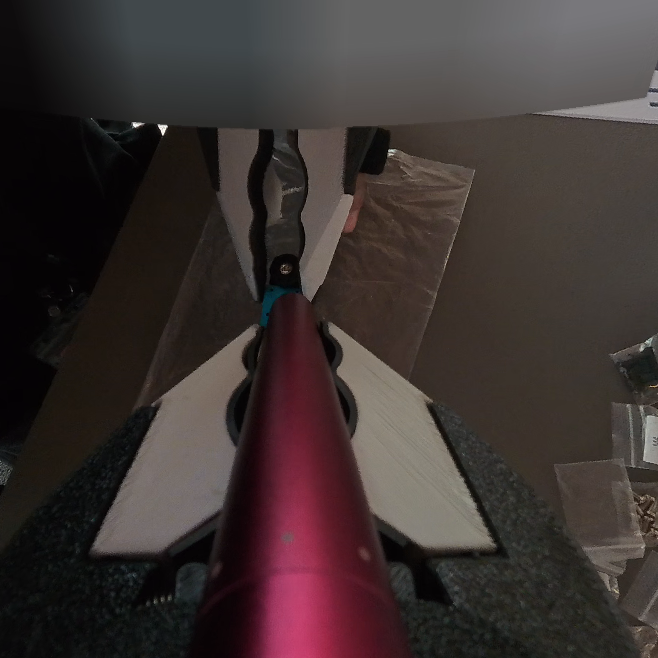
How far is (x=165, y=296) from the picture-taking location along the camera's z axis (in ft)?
0.906

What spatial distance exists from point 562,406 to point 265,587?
273 millimetres

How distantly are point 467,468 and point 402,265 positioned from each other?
220 millimetres

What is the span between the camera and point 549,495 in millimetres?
248

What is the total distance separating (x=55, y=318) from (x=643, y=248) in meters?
0.448

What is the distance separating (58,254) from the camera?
0.303 metres

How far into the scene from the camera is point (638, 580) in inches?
9.26

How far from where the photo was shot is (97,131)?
383 millimetres

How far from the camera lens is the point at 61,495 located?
0.214ft

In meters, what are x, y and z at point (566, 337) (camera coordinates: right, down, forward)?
(0.158, 0.008, 0.274)

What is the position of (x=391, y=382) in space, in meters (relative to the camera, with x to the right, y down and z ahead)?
(0.016, 0.015, 0.103)

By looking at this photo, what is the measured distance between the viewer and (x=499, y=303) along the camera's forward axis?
0.915ft

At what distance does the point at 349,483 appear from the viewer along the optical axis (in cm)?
6.2

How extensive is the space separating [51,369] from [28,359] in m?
0.032

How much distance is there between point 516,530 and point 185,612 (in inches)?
2.16

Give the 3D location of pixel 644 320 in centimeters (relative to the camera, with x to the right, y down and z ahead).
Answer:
(20.9, -0.3, 27.7)

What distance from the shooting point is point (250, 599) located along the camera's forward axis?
41 mm
